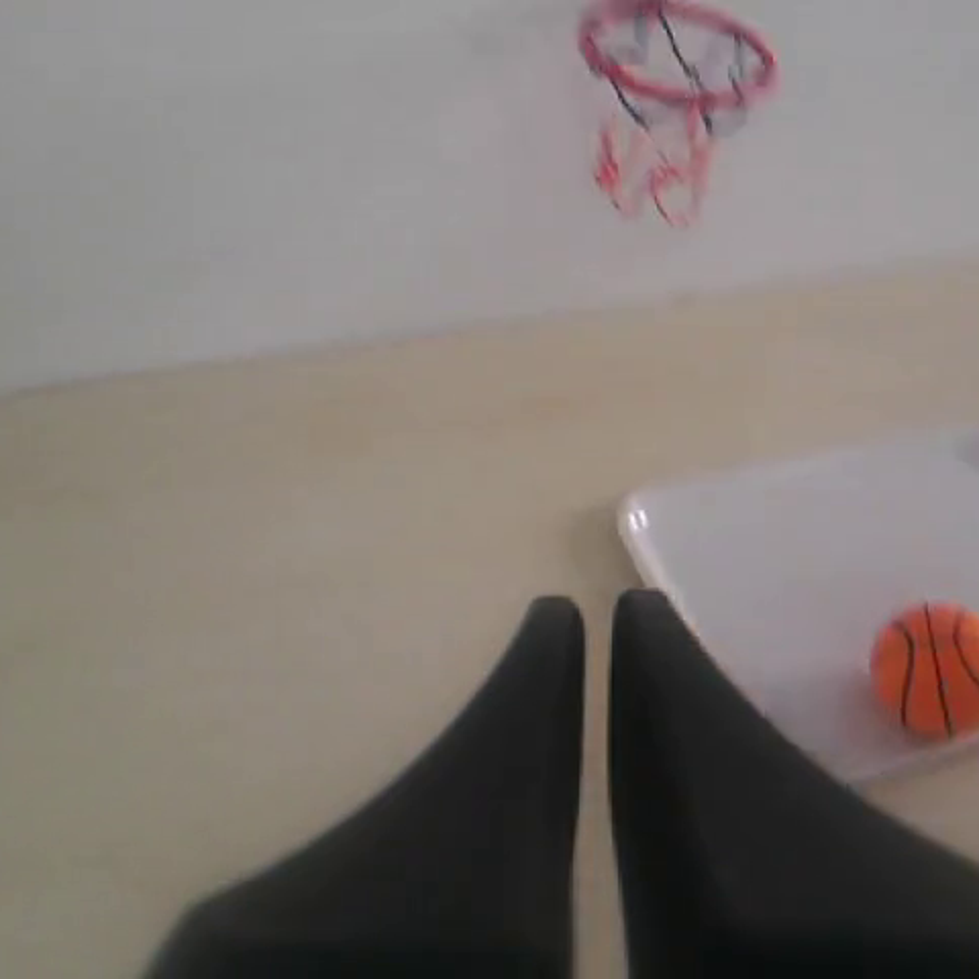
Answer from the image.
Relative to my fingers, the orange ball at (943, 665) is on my right.
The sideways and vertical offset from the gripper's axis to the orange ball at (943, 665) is 15 cm right and 17 cm down.
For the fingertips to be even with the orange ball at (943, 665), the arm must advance 27 cm.
